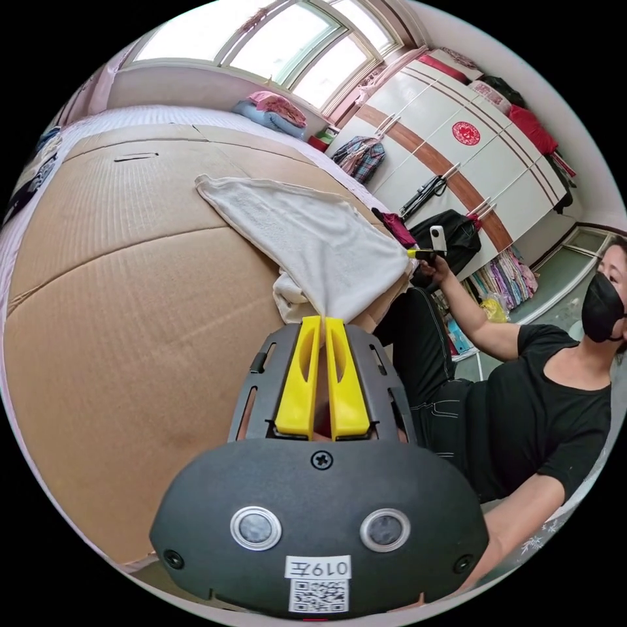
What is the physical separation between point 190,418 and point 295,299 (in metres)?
0.258

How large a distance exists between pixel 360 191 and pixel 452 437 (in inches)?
92.70

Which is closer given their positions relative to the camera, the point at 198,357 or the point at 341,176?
the point at 198,357

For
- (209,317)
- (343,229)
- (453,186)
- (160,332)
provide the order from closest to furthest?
(160,332) → (209,317) → (343,229) → (453,186)

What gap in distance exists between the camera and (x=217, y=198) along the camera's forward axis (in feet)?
1.184

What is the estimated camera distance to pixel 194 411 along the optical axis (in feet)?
0.592

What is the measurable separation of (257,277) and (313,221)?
365mm

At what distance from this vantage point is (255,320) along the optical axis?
0.296 meters

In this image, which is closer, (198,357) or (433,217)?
(198,357)

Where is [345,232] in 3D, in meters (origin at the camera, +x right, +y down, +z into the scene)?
(0.118, -0.345, 0.692)

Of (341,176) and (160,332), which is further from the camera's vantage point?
(341,176)

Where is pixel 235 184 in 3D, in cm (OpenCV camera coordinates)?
(-23.5, -38.6, 42.0)

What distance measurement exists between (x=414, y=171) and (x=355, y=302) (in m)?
3.578

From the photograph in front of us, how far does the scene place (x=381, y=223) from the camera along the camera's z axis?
1261 millimetres

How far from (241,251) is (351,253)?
0.393 meters

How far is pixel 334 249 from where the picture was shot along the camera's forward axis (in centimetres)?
56.2

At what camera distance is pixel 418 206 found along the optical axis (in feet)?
8.549

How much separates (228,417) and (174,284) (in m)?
0.214

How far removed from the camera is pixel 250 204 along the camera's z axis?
1.390ft

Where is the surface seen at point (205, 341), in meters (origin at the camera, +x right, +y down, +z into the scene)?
(-0.157, 0.034, 0.231)

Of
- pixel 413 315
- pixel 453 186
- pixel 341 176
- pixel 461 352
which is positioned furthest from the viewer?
pixel 461 352

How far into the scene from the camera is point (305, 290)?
35.2cm

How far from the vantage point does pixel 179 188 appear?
320 millimetres
